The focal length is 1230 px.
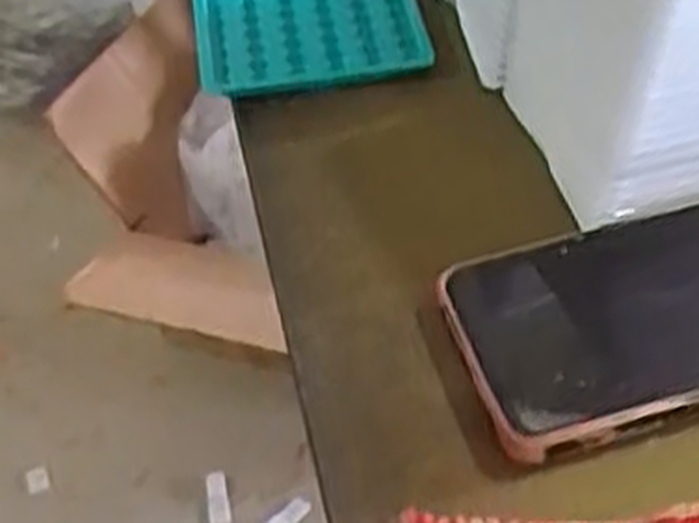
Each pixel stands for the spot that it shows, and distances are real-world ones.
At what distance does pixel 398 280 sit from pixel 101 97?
85.5cm

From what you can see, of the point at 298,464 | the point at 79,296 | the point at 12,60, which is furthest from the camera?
the point at 12,60

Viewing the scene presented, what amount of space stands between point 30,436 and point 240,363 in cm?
22.2

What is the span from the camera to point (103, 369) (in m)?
1.321

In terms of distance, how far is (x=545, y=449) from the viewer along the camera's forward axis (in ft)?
1.165

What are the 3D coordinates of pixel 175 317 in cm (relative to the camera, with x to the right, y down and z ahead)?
(-15.1, 4.8, 109.4)

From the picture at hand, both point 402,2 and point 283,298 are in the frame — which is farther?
point 402,2

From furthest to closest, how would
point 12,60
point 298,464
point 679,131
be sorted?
point 12,60, point 298,464, point 679,131

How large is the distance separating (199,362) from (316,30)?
0.841 m

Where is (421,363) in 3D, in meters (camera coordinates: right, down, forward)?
(0.023, 0.033, 0.399)

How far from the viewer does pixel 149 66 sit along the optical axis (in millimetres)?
1233

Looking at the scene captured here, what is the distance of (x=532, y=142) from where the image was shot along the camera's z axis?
1.536 ft

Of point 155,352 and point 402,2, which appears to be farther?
point 155,352

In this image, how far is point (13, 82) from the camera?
158.6 centimetres

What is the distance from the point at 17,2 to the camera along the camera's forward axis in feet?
4.859

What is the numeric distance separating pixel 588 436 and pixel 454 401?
0.046m

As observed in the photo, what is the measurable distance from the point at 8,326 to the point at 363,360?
1034 mm

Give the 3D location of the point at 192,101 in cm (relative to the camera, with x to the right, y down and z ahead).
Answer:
(-15.5, -15.9, 122.1)

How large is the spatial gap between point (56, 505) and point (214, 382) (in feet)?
0.640

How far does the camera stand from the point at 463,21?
500mm

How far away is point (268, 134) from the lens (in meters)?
0.476

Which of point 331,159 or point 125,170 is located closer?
point 331,159

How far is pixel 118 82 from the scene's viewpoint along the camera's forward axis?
1.231m
